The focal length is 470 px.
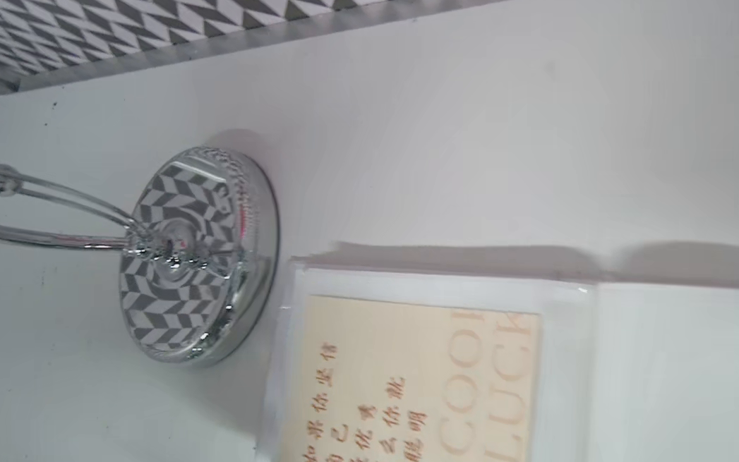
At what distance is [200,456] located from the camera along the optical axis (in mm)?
336

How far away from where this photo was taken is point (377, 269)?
28.0 cm

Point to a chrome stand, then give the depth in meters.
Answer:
[200, 259], 0.357 meters

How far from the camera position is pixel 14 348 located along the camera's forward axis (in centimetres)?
52.4

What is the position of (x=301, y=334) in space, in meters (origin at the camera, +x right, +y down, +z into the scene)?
(-0.038, 0.060, 0.303)

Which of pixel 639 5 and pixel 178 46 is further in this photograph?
pixel 178 46

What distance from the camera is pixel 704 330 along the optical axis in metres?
0.169

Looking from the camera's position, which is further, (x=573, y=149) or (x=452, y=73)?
(x=452, y=73)

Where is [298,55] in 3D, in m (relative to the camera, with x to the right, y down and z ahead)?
(-0.047, -0.119, 0.380)

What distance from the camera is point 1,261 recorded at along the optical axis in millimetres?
578

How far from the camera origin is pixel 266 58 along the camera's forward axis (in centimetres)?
40.1

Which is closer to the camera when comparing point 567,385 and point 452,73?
point 567,385

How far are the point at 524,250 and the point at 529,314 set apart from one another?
0.103 ft

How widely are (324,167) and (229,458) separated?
184 millimetres

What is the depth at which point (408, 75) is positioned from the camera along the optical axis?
31.1cm

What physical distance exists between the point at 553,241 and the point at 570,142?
50mm

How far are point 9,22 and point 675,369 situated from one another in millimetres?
642

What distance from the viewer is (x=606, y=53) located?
233 mm
